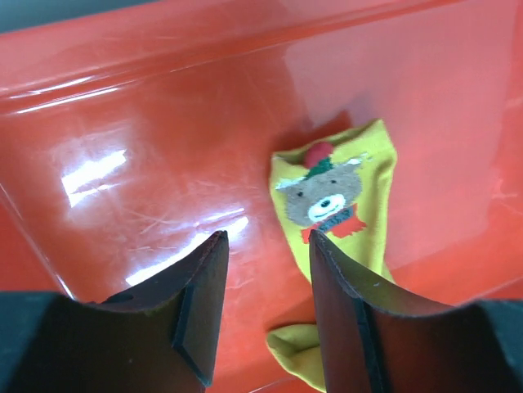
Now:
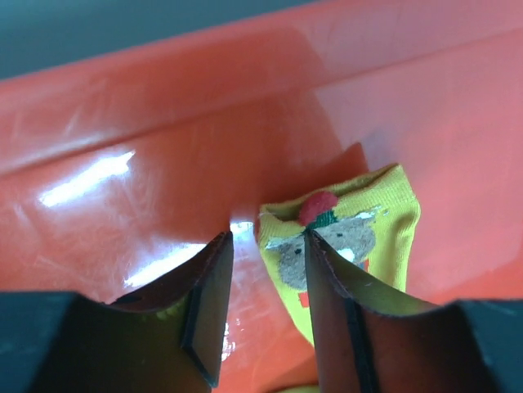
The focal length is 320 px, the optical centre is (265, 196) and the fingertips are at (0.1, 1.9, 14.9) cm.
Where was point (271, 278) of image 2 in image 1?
[278, 216]
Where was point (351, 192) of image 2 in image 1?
[344, 142]
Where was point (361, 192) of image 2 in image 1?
[351, 142]
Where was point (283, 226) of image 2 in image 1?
[291, 168]
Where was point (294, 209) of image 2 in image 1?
[300, 156]
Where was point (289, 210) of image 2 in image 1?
[296, 156]
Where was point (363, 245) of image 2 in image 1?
[352, 191]
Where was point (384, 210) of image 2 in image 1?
[369, 156]
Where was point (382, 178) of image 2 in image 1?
[367, 130]
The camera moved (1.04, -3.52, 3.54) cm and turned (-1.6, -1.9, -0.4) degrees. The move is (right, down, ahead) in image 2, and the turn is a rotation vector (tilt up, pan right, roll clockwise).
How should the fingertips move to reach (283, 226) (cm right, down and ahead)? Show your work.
Same point in image 1: (291, 168)
Lens distortion: small
With the camera's turn undone = (291, 168) rotated by (1.6, 1.9, 0.4) degrees = (302, 159)
Parallax in y = 159 − 226 = -67 px
Pixels from centre = 159 − 196 = -37 px
Depth = (focal length × move down − pixels from centre × move ahead) / parallax = (320 × (-3.52) − (-37) × 3.54) / (-67) = (-1126.4 − (-130.98)) / (-67) = -995.42 / (-67) = 14.9 cm
Right of the camera = (x − centre x) × depth / focal length = (283 − 265) × 14.9 / 320 = 0.8 cm
Down from the camera = (y − centre y) × depth / focal length = (226 − 196) × 14.9 / 320 = 1.4 cm
From the fingertips = (right, down, depth) − fingertips = (0.8, 1.4, 14.9) − (0.1, 1.9, 14.9) = (0.7, -0.5, 0.0) cm
Between the fingers? yes
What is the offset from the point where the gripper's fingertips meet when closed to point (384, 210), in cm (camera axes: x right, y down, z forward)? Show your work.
Same point in image 1: (369, 156)
Lens distortion: small
With the camera's turn undone = (369, 156) rotated by (1.6, 1.9, 0.4) degrees = (382, 147)
Parallax in y = 147 − 210 = -63 px
Pixels from centre = 147 − 196 = -49 px
Depth = (focal length × move down − pixels from centre × move ahead) / parallax = (320 × (-3.52) − (-49) × 3.54) / (-63) = (-1126.4 − (-173.46)) / (-63) = -952.94 / (-63) = 15.1 cm
Right of the camera = (x − centre x) × depth / focal length = (384 − 265) × 15.1 / 320 = 5.6 cm
Down from the camera = (y − centre y) × depth / focal length = (210 − 196) × 15.1 / 320 = 0.7 cm
From the fingertips = (right, down, depth) − fingertips = (5.6, 0.7, 15.1) − (0.1, 1.9, 14.9) = (5.5, -1.2, 0.2) cm
Between the fingers? no
